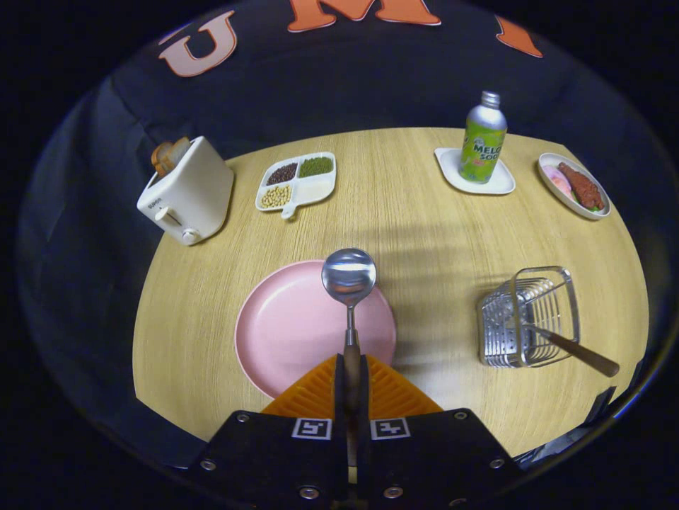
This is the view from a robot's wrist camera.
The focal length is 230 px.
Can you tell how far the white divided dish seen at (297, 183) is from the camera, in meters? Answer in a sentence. The camera is separated from the white divided dish seen at (297, 183) by 0.417 meters.
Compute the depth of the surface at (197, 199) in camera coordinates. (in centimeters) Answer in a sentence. The distance between the lens and the surface at (197, 199) is 34.9 centimeters.
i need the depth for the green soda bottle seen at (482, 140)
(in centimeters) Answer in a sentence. From the lens, the green soda bottle seen at (482, 140) is about 24.8 centimeters away.
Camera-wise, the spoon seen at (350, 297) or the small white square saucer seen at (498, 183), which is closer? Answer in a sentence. When the spoon seen at (350, 297) and the small white square saucer seen at (498, 183) are compared by distance to the camera, the closer is the spoon.
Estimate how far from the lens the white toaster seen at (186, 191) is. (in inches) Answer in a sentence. From the viewpoint of this photo, the white toaster seen at (186, 191) is 12.7 inches away.
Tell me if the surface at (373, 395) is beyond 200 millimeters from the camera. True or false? False.
